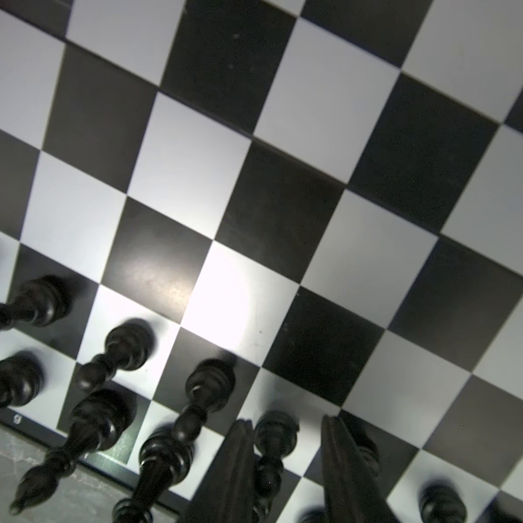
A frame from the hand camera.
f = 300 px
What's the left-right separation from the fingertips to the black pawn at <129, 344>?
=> Left 51 millimetres
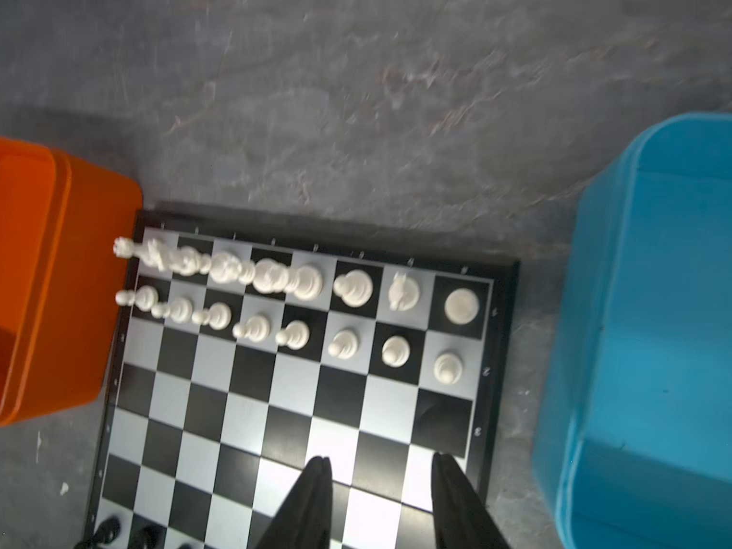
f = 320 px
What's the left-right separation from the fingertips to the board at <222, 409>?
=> Left 104 millimetres
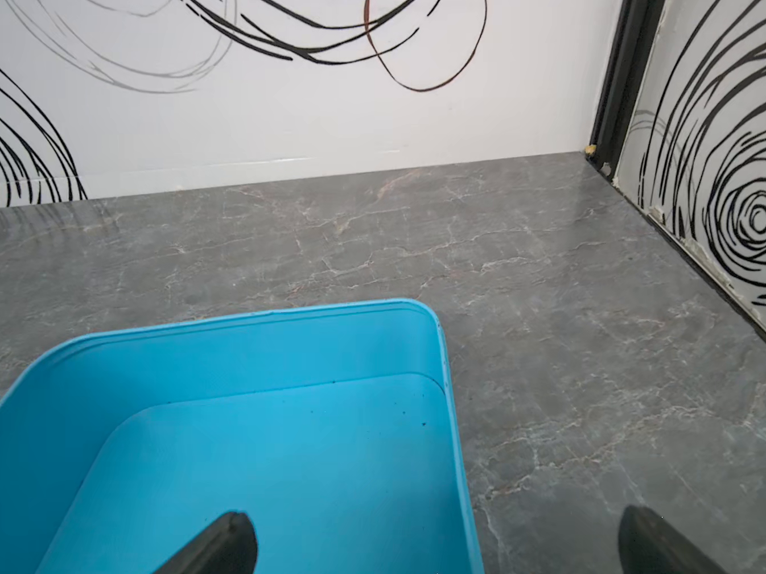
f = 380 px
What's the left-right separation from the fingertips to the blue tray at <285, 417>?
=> Left 79 millimetres
